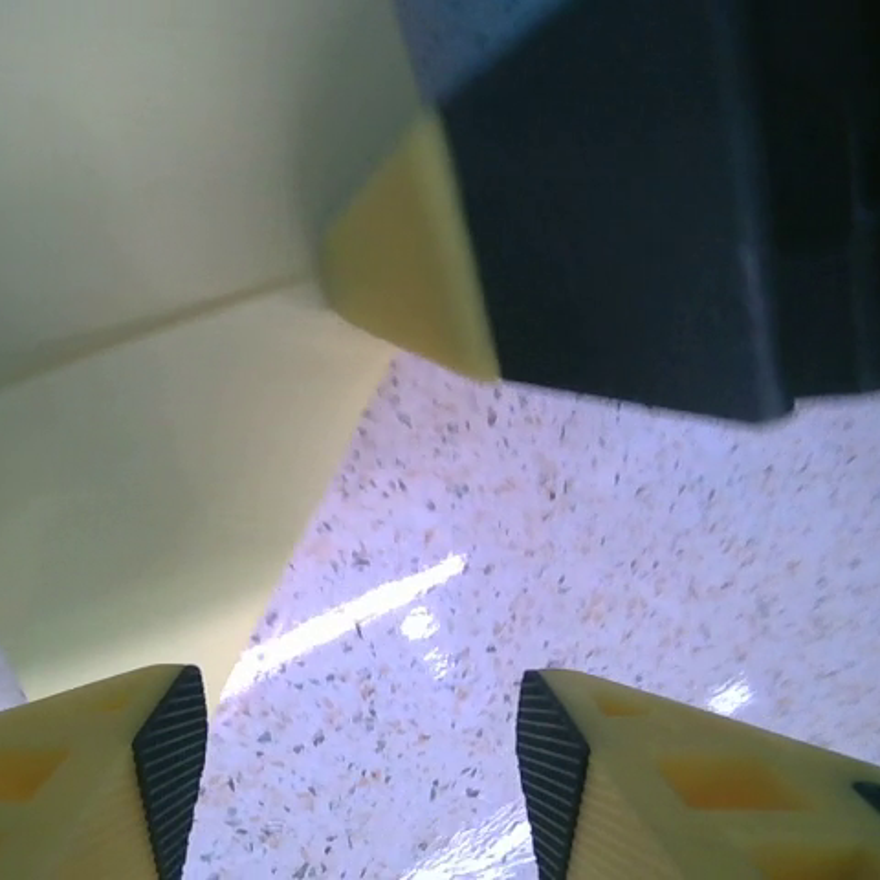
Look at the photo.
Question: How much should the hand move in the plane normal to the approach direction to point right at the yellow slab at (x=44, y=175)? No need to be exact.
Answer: left 2 in, up 2 in

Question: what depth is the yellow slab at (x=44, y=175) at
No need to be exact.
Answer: 5 in

